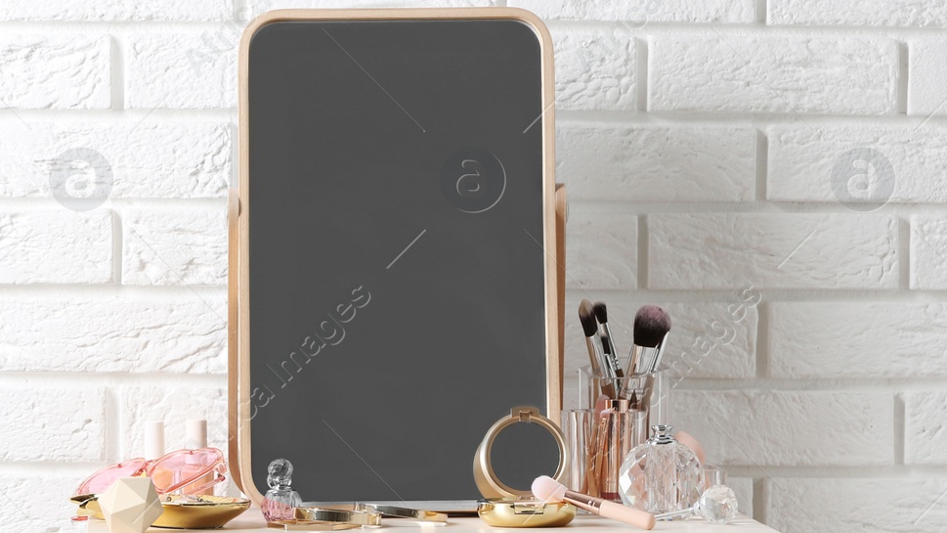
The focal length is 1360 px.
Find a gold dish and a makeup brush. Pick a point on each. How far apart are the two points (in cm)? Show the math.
Gold dish: pixel (181, 510), depth ≈ 119.7 cm
Makeup brush: pixel (590, 505), depth ≈ 122.5 cm
Offset in the image plane ≈ 36.8 cm
Depth offset = 122.5 − 119.7 = 2.8 cm
Distance = √(offset in the image plane² + depth offset²) = √(36.8² + 2.8²) = 36.9 cm
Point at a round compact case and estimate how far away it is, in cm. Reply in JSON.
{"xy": [512, 498], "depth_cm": 125.5}
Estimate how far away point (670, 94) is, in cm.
146.3
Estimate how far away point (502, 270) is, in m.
1.327
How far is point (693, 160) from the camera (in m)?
1.463
